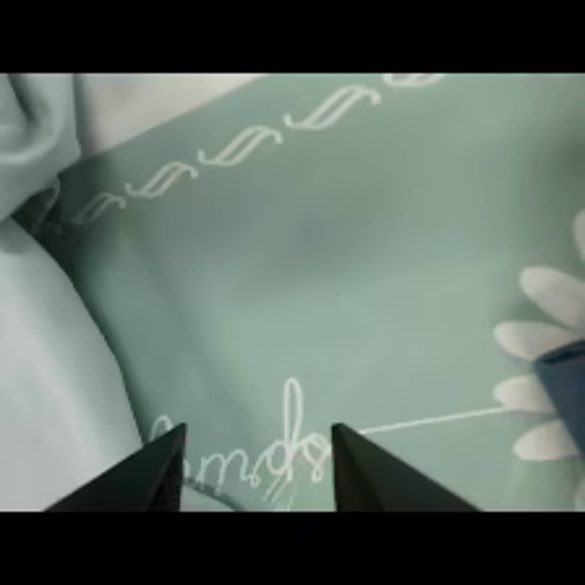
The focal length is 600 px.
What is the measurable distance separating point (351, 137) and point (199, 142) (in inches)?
2.35

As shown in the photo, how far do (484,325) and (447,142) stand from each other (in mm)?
64

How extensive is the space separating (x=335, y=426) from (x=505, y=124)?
0.111m

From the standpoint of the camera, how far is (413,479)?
0.490 feet

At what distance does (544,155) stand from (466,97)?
31 mm

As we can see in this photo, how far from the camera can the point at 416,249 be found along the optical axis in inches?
8.42

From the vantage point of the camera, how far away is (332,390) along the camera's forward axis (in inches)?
9.48

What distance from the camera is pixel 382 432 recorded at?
0.781 feet

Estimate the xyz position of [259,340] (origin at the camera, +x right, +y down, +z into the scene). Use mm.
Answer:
(2, 7, 248)

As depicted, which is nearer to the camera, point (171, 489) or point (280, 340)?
point (171, 489)

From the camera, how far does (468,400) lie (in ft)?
0.719

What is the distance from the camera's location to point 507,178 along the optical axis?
0.196m

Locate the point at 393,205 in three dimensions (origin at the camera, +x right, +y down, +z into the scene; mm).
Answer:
(49, -43, 213)

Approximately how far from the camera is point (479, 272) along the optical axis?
0.679 ft

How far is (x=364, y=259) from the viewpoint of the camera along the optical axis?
22.2 cm

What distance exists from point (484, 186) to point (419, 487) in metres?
0.109

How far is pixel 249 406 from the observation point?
0.259 metres

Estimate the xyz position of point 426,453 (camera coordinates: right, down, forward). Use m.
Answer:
(0.067, 0.050, 0.232)
